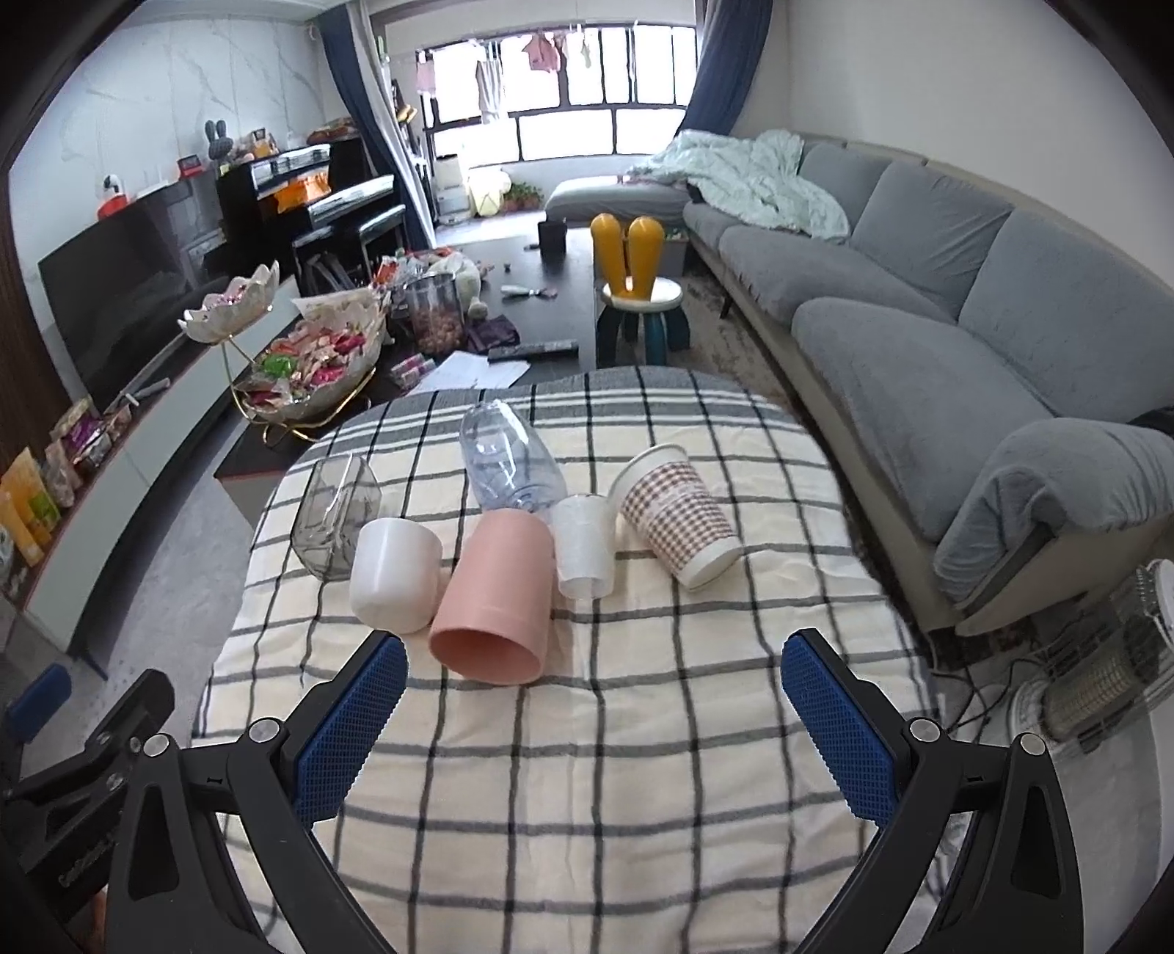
the white cup seen at [585, 518] real-world length: 7.5 centimeters
the pink cup seen at [491, 624] len: 11.9 centimeters
breadth of the white cup seen at [585, 518]: 4.1 centimeters
the pink cup seen at [491, 624] est. width: 6.5 centimeters
the paper cup seen at [658, 492] depth from viewpoint: 31.4 centimeters
farther item, the white cup seen at [585, 518] vs the pink cup seen at [491, 624]: the white cup
